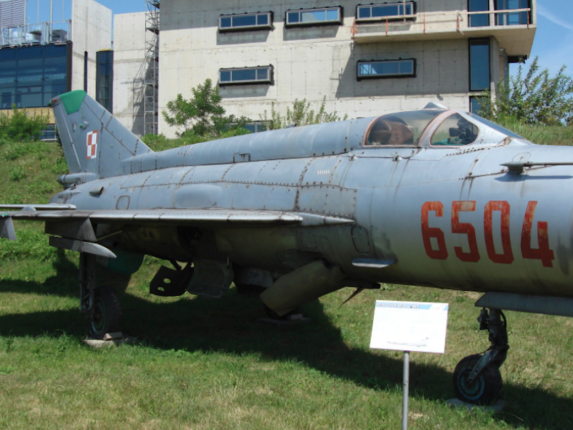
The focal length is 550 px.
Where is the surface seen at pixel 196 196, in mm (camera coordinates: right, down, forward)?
(-1430, -299, 8827)

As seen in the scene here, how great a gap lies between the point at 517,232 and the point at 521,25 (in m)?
22.0

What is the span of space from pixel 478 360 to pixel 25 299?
33.6 ft

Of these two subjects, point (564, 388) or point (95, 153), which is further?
point (95, 153)

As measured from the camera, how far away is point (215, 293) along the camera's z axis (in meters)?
8.70

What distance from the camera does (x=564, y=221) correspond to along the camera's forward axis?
5.12 m

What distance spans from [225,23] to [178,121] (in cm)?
582

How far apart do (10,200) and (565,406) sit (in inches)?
649

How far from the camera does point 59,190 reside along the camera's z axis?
58.9ft

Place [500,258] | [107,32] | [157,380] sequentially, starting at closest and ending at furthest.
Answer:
1. [500,258]
2. [157,380]
3. [107,32]

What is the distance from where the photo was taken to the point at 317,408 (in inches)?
232

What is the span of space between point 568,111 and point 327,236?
1881cm

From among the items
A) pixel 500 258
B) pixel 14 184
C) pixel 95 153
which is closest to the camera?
pixel 500 258

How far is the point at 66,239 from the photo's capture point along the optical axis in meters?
9.47

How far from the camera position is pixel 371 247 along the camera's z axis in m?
6.68

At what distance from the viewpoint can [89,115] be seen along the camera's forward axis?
40.3 ft

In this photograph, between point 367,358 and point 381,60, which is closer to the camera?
point 367,358

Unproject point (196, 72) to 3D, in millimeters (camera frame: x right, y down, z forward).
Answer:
(-4595, -7256, 28119)

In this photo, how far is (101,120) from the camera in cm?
1209

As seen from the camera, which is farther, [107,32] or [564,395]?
[107,32]

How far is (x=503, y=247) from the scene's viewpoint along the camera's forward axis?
5.52 meters

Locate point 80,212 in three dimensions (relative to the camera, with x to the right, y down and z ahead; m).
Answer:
(-3.41, -0.05, 9.16)

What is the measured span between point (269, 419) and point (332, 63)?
73.7 feet
